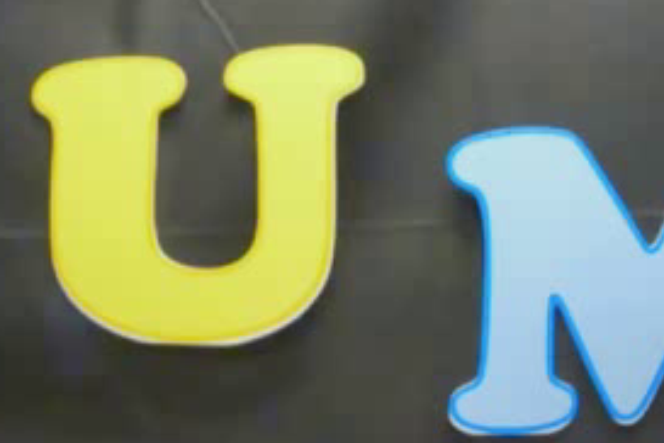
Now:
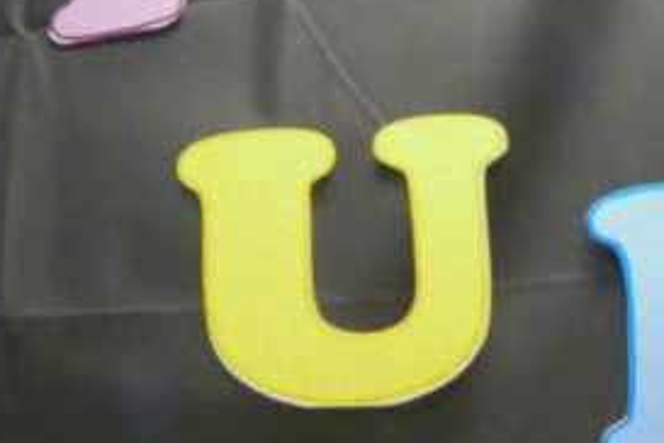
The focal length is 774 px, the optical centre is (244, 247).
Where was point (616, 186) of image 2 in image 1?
[483, 127]
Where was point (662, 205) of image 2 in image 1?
[532, 151]
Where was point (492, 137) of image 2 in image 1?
[348, 70]
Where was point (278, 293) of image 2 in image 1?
[121, 223]
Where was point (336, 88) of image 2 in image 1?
[196, 16]
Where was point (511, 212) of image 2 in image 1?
[368, 151]
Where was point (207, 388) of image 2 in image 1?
[52, 317]
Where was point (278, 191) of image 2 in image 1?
[127, 119]
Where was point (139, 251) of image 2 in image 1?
out of view
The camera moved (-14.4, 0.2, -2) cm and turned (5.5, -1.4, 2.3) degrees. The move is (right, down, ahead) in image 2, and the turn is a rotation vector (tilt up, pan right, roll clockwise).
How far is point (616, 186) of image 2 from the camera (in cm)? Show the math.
Match in image 1: (483, 127)
Lens distortion: too large to triangulate
Depth ~ 72.4 cm
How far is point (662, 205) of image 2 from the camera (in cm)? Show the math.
Match in image 1: (532, 151)
Lens distortion: too large to triangulate
Depth ~ 70.3 cm
